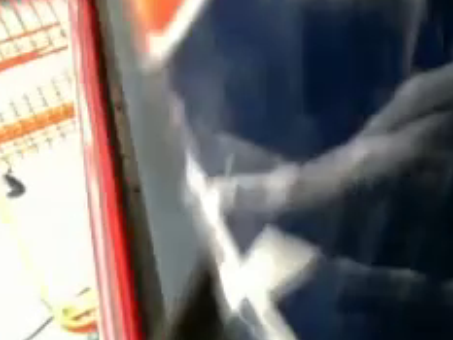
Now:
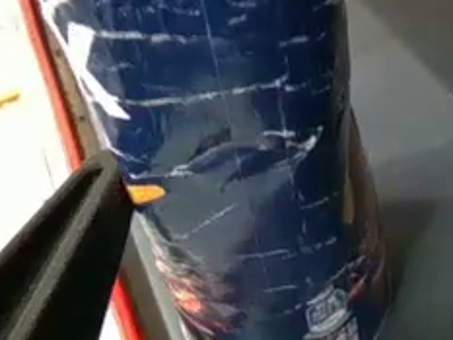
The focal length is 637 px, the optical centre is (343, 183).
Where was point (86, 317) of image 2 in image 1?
on the gripper
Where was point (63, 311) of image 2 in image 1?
on the gripper
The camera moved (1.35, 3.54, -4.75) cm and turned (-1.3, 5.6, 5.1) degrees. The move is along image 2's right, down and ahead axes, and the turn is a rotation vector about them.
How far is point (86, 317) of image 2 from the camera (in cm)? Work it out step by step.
In image 1: it moves with the camera, so can't triangulate
Estimated depth ≈ 9.7 cm
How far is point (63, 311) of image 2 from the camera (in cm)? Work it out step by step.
In image 1: it moves with the camera, so can't triangulate
Estimated depth ≈ 8.9 cm
